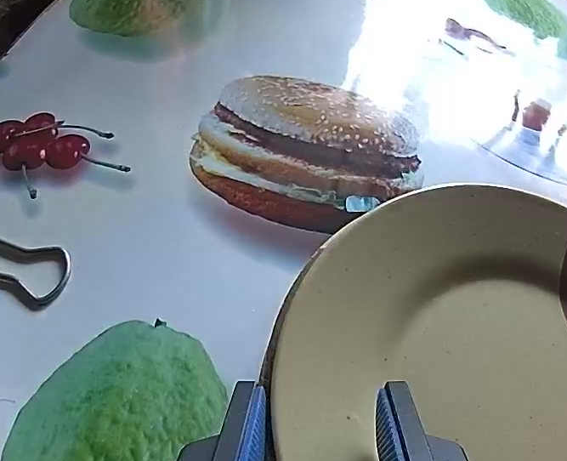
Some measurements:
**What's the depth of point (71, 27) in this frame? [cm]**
approximately 23.7 cm

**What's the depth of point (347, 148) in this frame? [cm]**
approximately 21.5 cm

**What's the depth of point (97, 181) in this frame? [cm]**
approximately 18.7 cm

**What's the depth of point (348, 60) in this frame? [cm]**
approximately 25.0 cm

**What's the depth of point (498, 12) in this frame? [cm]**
approximately 31.9 cm

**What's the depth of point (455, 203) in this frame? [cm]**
approximately 14.7 cm

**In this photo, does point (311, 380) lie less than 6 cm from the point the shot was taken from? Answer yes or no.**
no

